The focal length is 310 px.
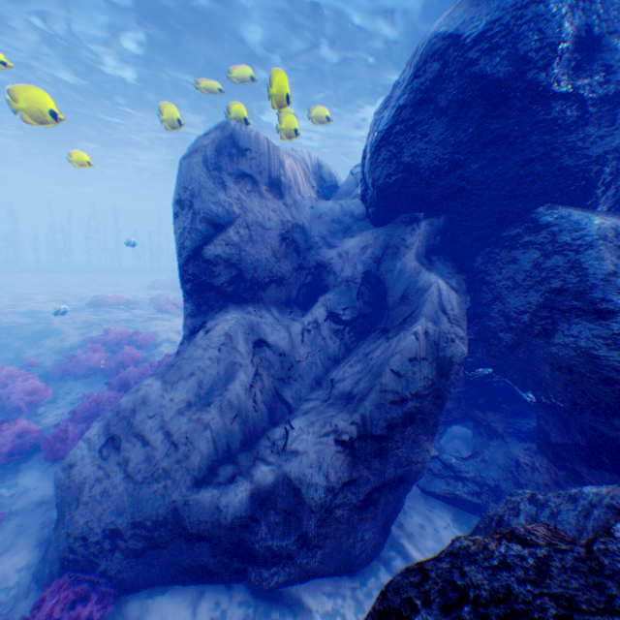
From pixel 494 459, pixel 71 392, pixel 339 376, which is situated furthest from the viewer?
pixel 71 392

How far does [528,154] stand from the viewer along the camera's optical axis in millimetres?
4562

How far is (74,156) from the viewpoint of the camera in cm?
588

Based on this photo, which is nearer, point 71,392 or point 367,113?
point 71,392

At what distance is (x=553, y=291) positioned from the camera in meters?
4.16

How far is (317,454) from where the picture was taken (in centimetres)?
436

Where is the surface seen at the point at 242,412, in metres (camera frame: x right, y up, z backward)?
(-1.09, -1.66, -5.02)

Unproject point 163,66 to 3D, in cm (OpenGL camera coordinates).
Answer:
(-741, 1230, -1565)

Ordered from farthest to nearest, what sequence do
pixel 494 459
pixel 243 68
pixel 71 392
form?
pixel 71 392
pixel 243 68
pixel 494 459

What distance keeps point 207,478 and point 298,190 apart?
6.21 metres

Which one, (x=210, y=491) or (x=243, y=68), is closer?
(x=210, y=491)

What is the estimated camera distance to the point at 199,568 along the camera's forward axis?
4.43m

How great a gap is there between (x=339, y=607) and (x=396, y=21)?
17112mm

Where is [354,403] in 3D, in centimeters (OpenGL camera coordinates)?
(65, -137, -455)

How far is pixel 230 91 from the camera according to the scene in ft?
58.3

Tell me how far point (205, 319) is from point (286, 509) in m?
3.72

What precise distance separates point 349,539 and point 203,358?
3575mm

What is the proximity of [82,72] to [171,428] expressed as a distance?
21.2 meters

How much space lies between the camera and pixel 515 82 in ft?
13.8

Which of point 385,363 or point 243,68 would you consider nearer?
point 385,363

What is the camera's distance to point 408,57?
1387cm

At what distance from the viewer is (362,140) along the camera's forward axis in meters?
24.3

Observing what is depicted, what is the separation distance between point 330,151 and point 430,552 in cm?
2846
